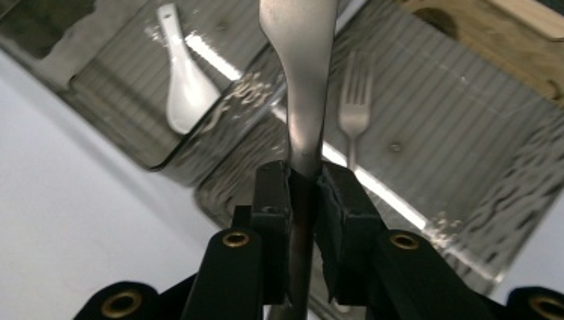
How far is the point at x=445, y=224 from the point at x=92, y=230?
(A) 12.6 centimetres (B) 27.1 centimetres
B

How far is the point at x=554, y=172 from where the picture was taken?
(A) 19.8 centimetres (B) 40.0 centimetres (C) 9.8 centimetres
A

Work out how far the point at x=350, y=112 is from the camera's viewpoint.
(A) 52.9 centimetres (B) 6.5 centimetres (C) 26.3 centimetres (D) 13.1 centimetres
C

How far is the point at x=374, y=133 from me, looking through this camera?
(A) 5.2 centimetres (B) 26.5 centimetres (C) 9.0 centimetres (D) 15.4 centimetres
B

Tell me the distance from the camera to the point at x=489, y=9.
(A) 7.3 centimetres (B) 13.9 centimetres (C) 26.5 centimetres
C

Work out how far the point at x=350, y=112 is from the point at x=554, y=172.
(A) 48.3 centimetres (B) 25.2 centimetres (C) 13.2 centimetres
C

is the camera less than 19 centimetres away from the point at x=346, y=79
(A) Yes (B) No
B

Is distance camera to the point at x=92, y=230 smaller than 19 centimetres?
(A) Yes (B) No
B

